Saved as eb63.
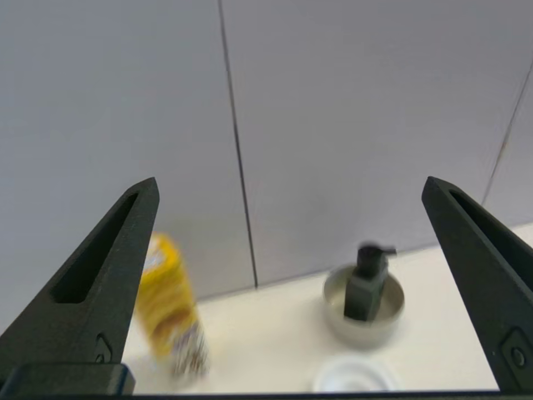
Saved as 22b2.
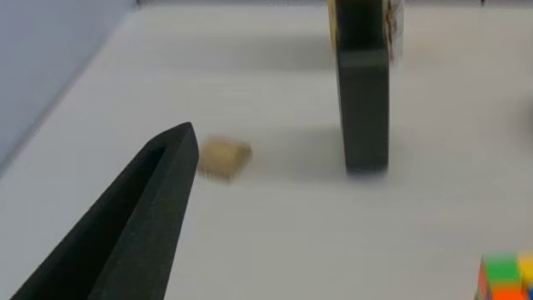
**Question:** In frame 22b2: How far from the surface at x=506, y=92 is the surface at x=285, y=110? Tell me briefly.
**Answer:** 200 mm

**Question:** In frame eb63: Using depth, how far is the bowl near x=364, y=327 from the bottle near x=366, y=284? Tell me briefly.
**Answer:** 68 mm

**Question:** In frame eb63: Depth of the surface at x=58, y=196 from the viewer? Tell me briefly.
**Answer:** That's 424 mm.

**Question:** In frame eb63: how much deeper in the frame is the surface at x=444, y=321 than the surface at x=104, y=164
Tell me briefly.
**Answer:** It's 118 mm deeper.

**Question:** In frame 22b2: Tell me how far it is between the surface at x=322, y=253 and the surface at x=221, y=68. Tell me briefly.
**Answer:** That's roughly 258 mm.

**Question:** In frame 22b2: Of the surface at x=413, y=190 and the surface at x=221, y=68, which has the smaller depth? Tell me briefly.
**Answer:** Looks like the surface at x=413, y=190.

